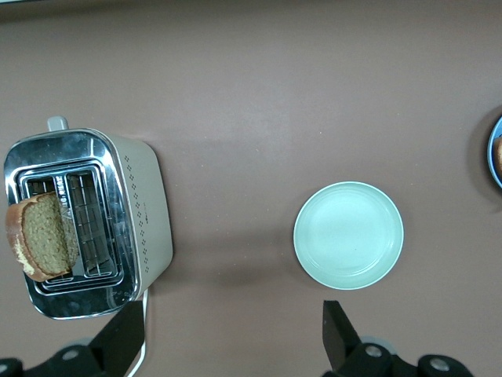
> Is the bread located at (x=35, y=225) within a radius of 0.7 m around the gripper fingertips?
(1) Yes
(2) No
(1)
> Distance the end effector must still advance to draw even with the blue plate located at (x=349, y=231)?
(1) 0.192 m
(2) 0.819 m
(3) 1.691 m
(4) 0.397 m
(4)
> Could you tell me how far to the left or right the blue plate located at (x=349, y=231) is from the fingers?
(1) right 0.188 m
(2) left 0.188 m
(1)
